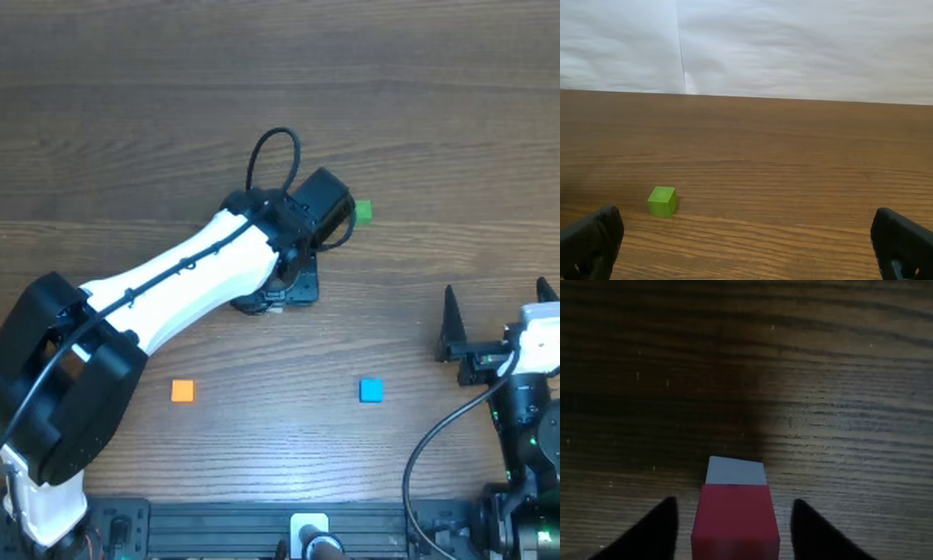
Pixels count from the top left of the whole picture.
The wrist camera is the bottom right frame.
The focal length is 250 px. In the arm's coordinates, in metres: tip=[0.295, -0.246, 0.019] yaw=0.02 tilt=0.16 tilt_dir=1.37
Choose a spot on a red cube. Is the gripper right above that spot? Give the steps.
Red cube: pixel (736, 523)
Going straight down, the gripper lands at: (731, 475)
Gap right in the picture ≈ 0.001 m
Gap up in the picture ≈ 0.010 m (as if seen from straight overhead; perspective puts the point's pixel below the landing spot)
Picture right, in the arm's axes = (cos(yaw), sin(yaw)) = (cos(0.02), sin(0.02)) = (1.000, 0.020)
Picture up, in the arm's axes = (-sin(yaw), cos(yaw)) = (-0.020, 1.000)
Move = gap right × picture right + gap up × picture up = 0.001 × (1.000, 0.020) + 0.010 × (-0.020, 1.000) = (0.001, 0.010) m
New position = tip + move = (0.295, -0.246) + (0.001, 0.010) = (0.296, -0.236) m
Distance to move = √(0.001² + 0.010²) = 0.010 m
Lined up (within 0.02 m)? 0.010 < 0.02, so yes
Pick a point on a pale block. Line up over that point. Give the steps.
Pale block: pixel (736, 470)
Going straight down, the gripper lands at: (731, 475)
Gap right in the picture ≈ 0.002 m
Gap up in the picture ≈ 0.008 m
Picture right, in the arm's axes = (cos(yaw), sin(yaw)) = (cos(0.02), sin(0.02)) = (1.000, 0.020)
Picture up, in the arm's axes = (-sin(yaw), cos(yaw)) = (-0.020, 1.000)
Move = gap right × picture right + gap up × picture up = 0.002 × (1.000, 0.020) + 0.008 × (-0.020, 1.000) = (0.002, 0.008) m
New position = tip + move = (0.295, -0.246) + (0.002, 0.008) = (0.297, -0.238) m
Distance to move = √(0.002² + 0.008²) = 0.008 m
Lined up before the move (within 0.02 m)? 0.008 < 0.02, so yes
